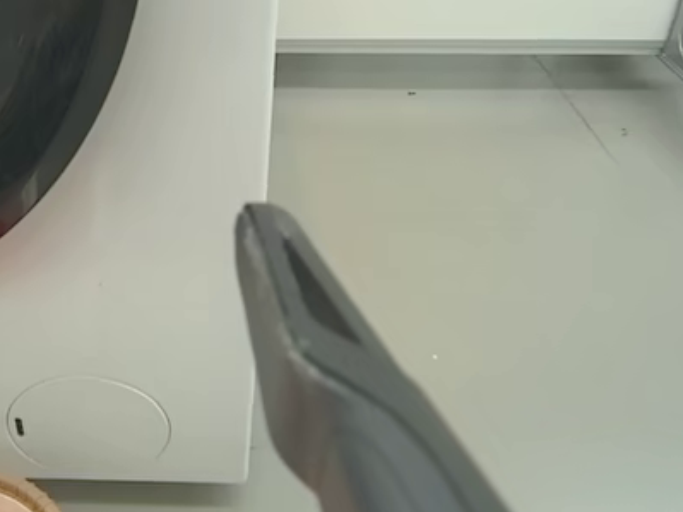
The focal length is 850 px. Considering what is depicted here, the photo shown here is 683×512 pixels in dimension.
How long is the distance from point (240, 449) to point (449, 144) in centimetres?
61.1

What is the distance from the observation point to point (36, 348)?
49.5 cm

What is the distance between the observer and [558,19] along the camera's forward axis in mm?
1128

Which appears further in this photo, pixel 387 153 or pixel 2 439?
pixel 387 153

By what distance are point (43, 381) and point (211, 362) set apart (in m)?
0.11

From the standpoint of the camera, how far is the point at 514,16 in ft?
3.67

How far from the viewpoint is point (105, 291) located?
1.567 feet

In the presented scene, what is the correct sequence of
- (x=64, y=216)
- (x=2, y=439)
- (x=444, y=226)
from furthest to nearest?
(x=444, y=226)
(x=2, y=439)
(x=64, y=216)

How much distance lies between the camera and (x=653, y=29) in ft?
3.82

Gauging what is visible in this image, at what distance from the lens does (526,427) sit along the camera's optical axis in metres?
0.74

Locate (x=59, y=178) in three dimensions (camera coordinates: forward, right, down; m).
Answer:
(0.426, -0.146, -0.040)

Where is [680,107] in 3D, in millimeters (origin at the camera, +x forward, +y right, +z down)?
(1217, 416, -192)

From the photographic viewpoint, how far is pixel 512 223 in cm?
97.2

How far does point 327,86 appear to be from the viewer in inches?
47.20

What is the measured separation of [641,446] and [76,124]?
0.54m

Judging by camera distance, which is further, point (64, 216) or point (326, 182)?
point (326, 182)

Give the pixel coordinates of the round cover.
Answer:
(86, 422)

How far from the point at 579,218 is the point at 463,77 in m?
0.33
